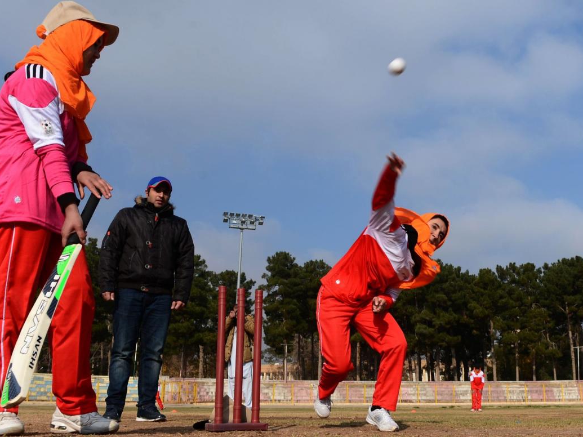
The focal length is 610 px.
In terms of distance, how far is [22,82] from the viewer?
4.14 meters

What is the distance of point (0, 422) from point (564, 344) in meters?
72.7

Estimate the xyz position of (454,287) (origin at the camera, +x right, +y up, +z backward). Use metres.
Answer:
(16.81, -7.10, -62.70)

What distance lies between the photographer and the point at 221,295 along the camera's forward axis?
16.7 feet

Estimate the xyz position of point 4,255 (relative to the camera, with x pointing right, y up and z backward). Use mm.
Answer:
(-1771, -228, -3836)

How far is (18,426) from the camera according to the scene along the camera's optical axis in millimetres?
3642

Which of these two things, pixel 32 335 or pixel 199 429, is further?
pixel 199 429

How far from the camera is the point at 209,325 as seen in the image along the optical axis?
2453 inches

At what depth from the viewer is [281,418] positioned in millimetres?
7020

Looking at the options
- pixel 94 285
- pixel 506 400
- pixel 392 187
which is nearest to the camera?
pixel 392 187

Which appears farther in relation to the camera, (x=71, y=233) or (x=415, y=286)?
(x=415, y=286)

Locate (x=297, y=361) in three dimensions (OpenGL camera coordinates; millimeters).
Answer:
(702, -17567, -75129)

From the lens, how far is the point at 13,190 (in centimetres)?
392

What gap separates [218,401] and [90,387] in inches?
42.2

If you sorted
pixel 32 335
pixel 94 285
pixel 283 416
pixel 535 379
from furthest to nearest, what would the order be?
1. pixel 535 379
2. pixel 94 285
3. pixel 283 416
4. pixel 32 335

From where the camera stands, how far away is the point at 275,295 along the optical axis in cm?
6362

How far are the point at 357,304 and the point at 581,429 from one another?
2.28 m

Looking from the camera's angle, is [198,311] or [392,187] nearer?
[392,187]

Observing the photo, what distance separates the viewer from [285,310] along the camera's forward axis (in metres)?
60.6

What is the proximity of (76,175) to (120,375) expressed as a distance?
2.40m

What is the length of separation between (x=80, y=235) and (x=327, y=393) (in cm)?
340

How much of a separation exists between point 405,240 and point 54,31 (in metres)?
3.55

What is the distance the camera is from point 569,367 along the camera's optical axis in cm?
7666
